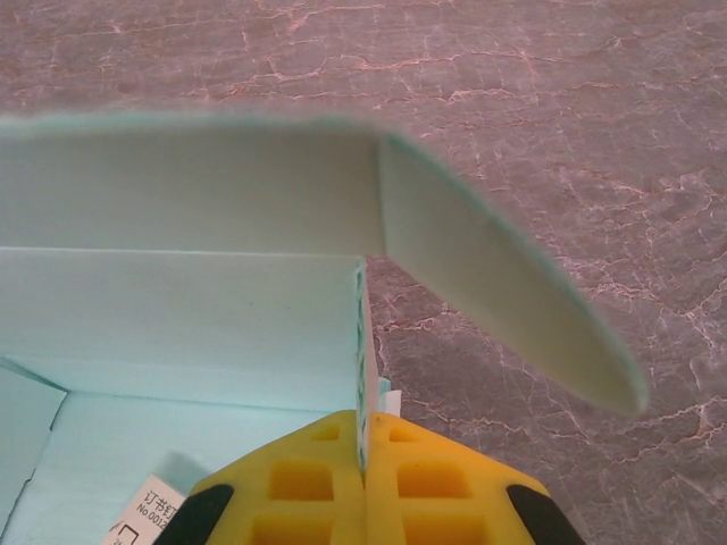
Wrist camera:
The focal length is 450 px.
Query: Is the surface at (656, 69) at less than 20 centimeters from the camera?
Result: No.
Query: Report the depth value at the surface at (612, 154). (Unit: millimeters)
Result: I'd say 257 millimeters.
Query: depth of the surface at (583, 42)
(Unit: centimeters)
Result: 30.9 centimeters or so.
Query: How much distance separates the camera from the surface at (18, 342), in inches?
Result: Somewhere near 5.9 inches.
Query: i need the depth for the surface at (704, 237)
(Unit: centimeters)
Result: It's about 22.7 centimeters away.
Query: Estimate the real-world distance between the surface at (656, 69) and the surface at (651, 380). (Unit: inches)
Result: The distance is about 8.6 inches.
